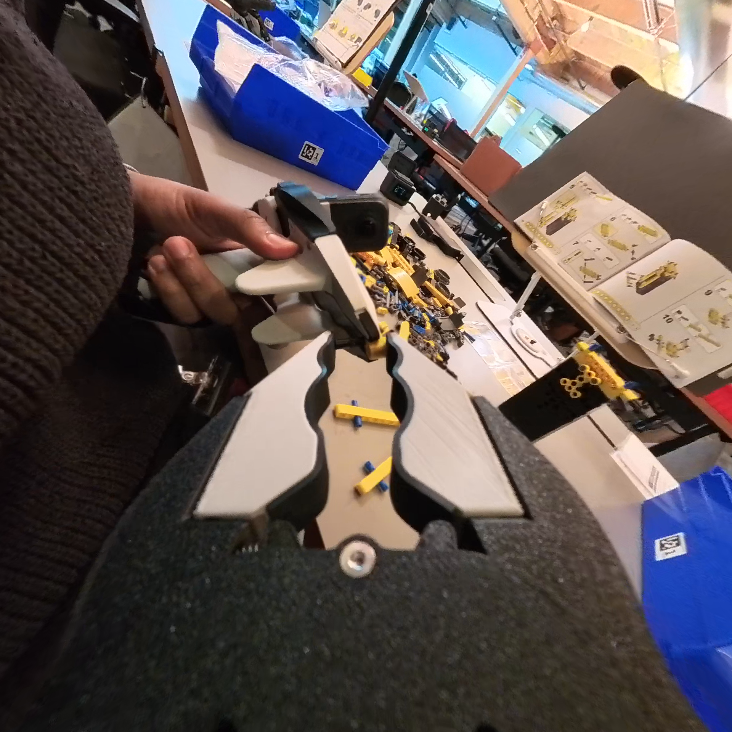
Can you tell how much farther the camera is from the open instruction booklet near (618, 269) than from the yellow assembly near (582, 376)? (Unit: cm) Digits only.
15.0
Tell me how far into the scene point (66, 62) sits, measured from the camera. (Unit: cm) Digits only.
71.4
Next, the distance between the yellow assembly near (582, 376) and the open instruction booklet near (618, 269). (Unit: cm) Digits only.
27.0
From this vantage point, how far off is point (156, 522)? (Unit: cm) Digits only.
6.1
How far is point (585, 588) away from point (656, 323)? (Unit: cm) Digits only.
53.1
